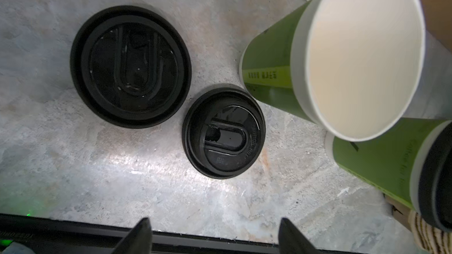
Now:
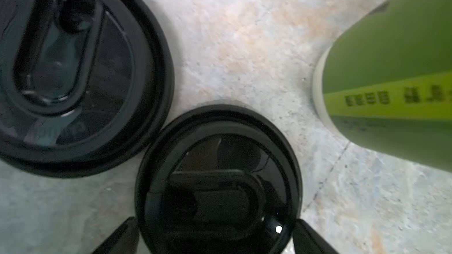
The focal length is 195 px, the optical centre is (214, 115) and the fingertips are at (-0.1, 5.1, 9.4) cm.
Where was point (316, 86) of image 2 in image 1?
[240, 65]
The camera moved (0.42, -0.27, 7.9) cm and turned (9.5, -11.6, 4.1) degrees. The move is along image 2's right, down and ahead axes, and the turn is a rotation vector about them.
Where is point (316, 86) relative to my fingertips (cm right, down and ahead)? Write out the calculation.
Same point in image 1: (240, 65)
Lens distortion: small
Without the rotation = (240, 65) rotated by (-9.5, 11.6, -4.1) degrees = (278, 94)
Disparity in x = 278 - 316 = -38 px
Pixels from centre = 278 - 214 = 64 px
Depth = (focal length · move right - pixels from centre · move ahead) / disparity = (195 · 0.42 - 64 · 7.9) / (-38) = (81.9 - 505.6) / (-38) = -423.7 / (-38) = 11.2 cm
Right of the camera = (x - centre x) · depth / focal length = (316 - 214) · 11.2 / 195 = 5.9 cm
Down from the camera = (y - centre y) · depth / focal length = (86 - 115) · 11.2 / 195 = -1.7 cm
Offset = (right, down, depth) - fingertips = (5.9, -1.7, 11.2) - (-0.1, 5.1, 9.4) = (6.0, -6.8, 1.8) cm
Between the fingers? no
